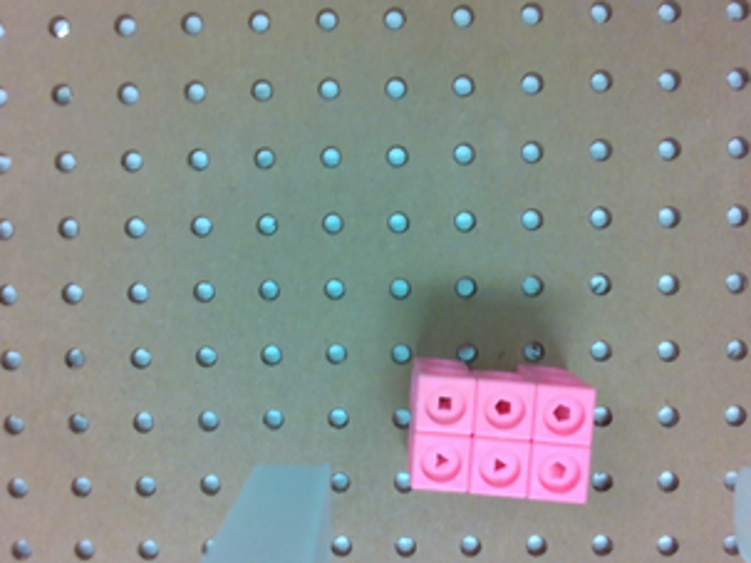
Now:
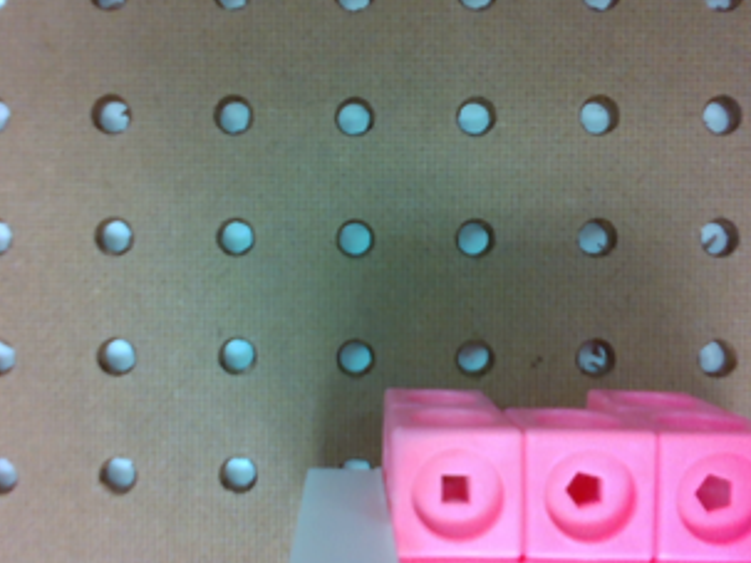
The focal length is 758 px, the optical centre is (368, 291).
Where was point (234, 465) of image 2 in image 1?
[335, 413]
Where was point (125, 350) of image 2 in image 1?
[275, 351]
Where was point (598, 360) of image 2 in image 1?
[536, 352]
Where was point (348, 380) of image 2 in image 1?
[397, 366]
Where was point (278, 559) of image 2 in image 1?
[361, 464]
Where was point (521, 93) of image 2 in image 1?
[489, 208]
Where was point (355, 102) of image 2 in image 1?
[398, 214]
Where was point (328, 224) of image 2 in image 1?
[385, 281]
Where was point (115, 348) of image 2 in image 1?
[269, 350]
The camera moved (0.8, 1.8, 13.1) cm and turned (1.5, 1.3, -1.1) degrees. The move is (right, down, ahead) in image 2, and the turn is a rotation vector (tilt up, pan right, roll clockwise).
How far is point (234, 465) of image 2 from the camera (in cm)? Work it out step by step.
Match in image 1: (335, 413)
Lens distortion: small
With the camera's turn undone = (335, 413) rotated by (-1.5, -1.3, 1.1) degrees = (315, 433)
Disparity in x = 315 - 234 = 81 px
Pixels from centre = 315 - 368 = -53 px
Depth = (focal length * move right - pixels from centre * move ahead) / disparity = (758 * 0.8 - (-53) * 13.1) / 81 = (606.4 - (-694.3)) / 81 = 1300.7 / 81 = 16.1 cm
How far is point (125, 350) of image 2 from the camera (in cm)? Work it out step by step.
Match in image 1: (275, 351)
Lens distortion: small
With the camera's turn undone = (275, 351) rotated by (-1.5, -1.3, 1.1) degrees = (256, 369)
Disparity in x = 256 - 125 = 131 px
Pixels from centre = 256 - 368 = -112 px
Depth = (focal length * move right - pixels from centre * move ahead) / disparity = (758 * 0.8 - (-112) * 13.1) / 131 = (606.4 - (-1467.2)) / 131 = 2073.6 / 131 = 15.8 cm
